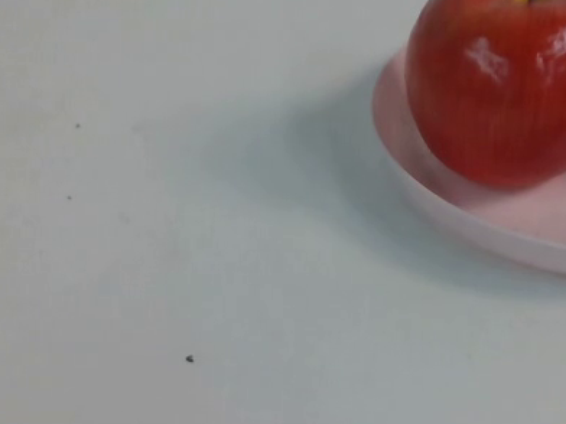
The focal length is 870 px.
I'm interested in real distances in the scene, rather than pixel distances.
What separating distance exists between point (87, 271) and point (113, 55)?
0.163 metres

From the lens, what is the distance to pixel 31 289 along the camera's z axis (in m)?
0.322

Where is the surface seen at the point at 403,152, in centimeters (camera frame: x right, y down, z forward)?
(5.0, -2.5, 36.1)

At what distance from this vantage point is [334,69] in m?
0.427

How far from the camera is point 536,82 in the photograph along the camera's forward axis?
0.289 m

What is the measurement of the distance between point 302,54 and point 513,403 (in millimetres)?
233

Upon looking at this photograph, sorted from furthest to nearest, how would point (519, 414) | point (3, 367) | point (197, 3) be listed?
point (197, 3) > point (3, 367) > point (519, 414)

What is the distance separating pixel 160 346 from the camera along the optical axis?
29.4 centimetres

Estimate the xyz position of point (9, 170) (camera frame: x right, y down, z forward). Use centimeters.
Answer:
(-11.6, -1.7, 38.1)

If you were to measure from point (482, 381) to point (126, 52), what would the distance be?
270 millimetres

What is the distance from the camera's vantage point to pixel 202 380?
280 mm

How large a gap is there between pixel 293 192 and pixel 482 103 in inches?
3.54

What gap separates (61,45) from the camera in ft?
1.530

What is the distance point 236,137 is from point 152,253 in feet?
0.262

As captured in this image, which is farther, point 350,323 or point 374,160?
point 374,160

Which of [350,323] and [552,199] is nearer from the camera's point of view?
[350,323]

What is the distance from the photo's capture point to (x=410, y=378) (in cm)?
27.3

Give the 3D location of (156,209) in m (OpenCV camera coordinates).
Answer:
(-0.050, -0.001, 0.352)

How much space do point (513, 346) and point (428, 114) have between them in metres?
0.091

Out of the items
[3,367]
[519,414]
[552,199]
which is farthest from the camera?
[552,199]

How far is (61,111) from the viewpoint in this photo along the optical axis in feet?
1.364

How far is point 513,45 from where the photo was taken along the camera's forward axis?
0.949ft

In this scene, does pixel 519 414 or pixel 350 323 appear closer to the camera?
pixel 519 414
